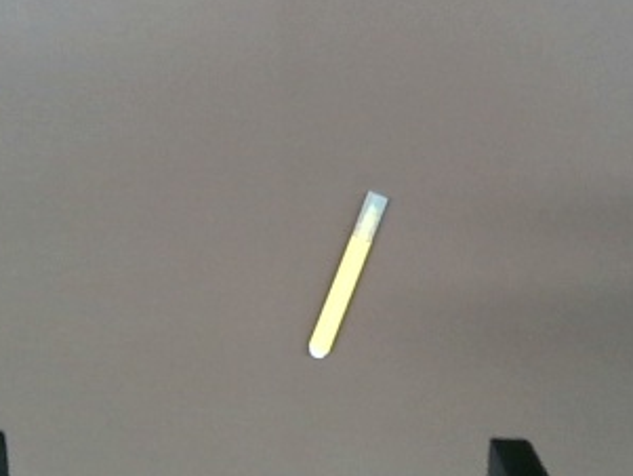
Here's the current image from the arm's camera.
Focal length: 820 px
[request] How far is the spot at pixel (146, 310) from the spot at pixel (202, 346)?
a: 5.0 centimeters b: 3.5 centimeters
[reply] a
[request] 140 centimeters — is the spot at pixel (411, 441) closer than that to the camera?
a: No b: Yes
[reply] b
[request] What distance is the spot at pixel (13, 249) from the camera at?
a: 15.2 centimeters b: 30.3 centimeters c: 7.6 centimeters d: 60.3 centimeters
[reply] d
[request] How far is the spot at pixel (146, 310) from me, looking through this camera?
a: 29.6 centimeters b: 61.4 centimeters
[reply] b
[request] Could you estimate how far the spot at pixel (135, 335) is from the camera?
a: 14.1 centimeters b: 6.7 centimeters c: 62.0 centimeters d: 29.6 centimeters
[reply] c
[request] Calculate the distance from the spot at pixel (535, 182) to the spot at pixel (13, 249).
a: 25.8 centimeters b: 38.5 centimeters c: 17.3 centimeters d: 57.5 centimeters
[reply] b
[request] What's the length of the vector from the spot at pixel (135, 335) to the spot at pixel (411, 441)?
a: 40.3 centimeters b: 72.3 centimeters c: 22.5 centimeters
[reply] c
[request] How far is the spot at pixel (610, 1) from me, looking through this camera?
a: 119.5 centimeters b: 55.3 centimeters
[reply] b
